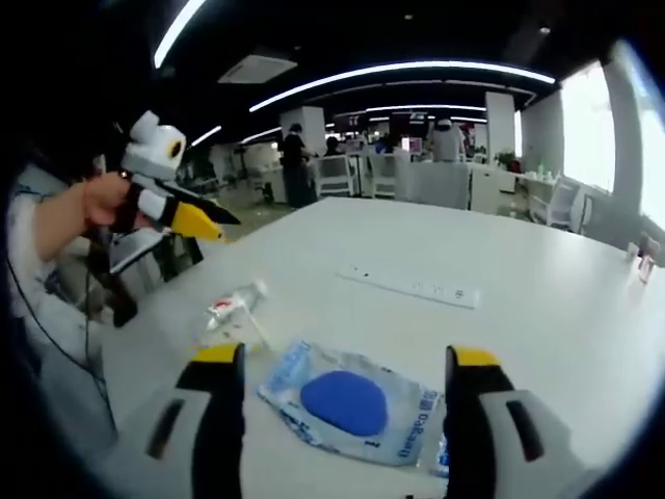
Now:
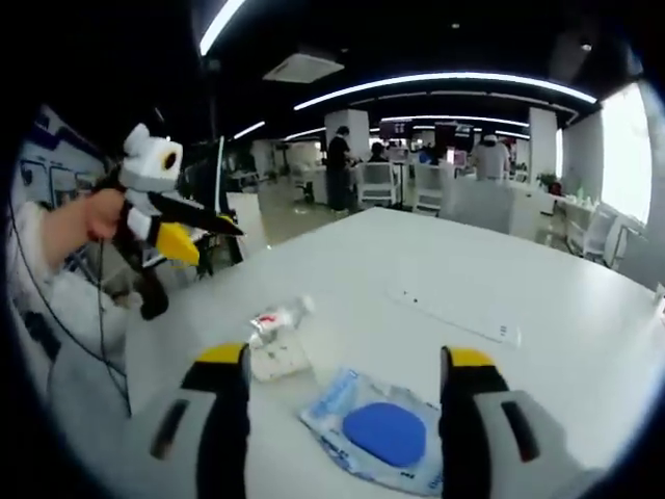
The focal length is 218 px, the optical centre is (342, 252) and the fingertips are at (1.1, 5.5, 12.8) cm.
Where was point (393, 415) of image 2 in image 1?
[349, 383]
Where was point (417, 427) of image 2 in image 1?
[375, 394]
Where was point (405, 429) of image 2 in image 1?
[364, 397]
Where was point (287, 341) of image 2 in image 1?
[240, 321]
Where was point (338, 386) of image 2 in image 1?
[291, 358]
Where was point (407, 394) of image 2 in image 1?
[361, 360]
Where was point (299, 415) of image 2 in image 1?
[257, 390]
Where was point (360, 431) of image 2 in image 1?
[318, 403]
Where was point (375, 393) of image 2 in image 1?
[328, 362]
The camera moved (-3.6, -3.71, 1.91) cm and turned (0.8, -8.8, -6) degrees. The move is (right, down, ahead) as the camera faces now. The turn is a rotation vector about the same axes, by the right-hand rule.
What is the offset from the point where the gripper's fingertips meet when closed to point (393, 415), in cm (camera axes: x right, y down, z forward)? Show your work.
In image 1: (349, 383)
Lens distortion: too large to triangulate
Depth by eye ≈ 21.0 cm
Right of the camera ≈ 6.4 cm
Down from the camera ≈ 20.4 cm
From the fingertips = (right, down, depth) - fingertips = (6.4, 20.4, 21.0) - (1.1, 5.5, 12.8) = (5.3, 14.9, 8.2) cm
Between the fingers? no
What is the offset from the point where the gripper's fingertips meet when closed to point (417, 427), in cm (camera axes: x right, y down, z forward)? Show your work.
In image 1: (375, 394)
Lens distortion: too large to triangulate
Depth by eye ≈ 18.8 cm
Right of the camera ≈ 9.1 cm
Down from the camera ≈ 21.3 cm
From the fingertips = (right, down, depth) - fingertips = (9.1, 21.3, 18.8) - (1.1, 5.5, 12.8) = (8.0, 15.8, 6.0) cm
Between the fingers? no
